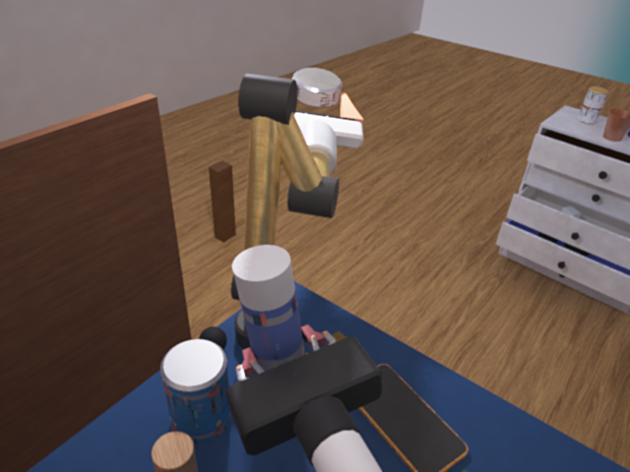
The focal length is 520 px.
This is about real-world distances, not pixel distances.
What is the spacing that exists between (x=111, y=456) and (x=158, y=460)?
0.12m

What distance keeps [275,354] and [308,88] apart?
47.3 centimetres

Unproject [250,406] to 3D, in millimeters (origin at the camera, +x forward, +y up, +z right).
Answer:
(496, -165, -62)

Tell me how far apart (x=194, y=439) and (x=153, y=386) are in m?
0.11

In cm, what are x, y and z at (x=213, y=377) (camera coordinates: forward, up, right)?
(57.0, -15.6, -11.3)

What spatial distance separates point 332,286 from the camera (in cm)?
202.5

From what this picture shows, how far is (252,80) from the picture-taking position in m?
0.59

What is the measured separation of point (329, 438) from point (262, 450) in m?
0.08

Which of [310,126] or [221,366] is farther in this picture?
[310,126]

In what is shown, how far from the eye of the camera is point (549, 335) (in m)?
1.86

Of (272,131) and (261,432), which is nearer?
(261,432)

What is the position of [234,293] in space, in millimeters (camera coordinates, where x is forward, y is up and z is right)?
(688, -77, -107)

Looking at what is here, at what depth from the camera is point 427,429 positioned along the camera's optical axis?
644 millimetres

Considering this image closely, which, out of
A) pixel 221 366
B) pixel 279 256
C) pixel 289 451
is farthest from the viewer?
pixel 289 451

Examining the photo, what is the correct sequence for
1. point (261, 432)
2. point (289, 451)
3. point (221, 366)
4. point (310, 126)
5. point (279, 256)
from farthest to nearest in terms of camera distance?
point (310, 126) → point (289, 451) → point (221, 366) → point (279, 256) → point (261, 432)

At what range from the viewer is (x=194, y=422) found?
59.2cm

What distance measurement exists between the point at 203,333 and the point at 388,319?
1264mm

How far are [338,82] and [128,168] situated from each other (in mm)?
396

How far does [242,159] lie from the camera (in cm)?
282.5

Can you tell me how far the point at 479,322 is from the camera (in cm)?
190.5

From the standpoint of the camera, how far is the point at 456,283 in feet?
6.80

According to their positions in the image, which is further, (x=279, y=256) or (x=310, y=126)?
(x=310, y=126)

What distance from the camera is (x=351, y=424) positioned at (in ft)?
1.56
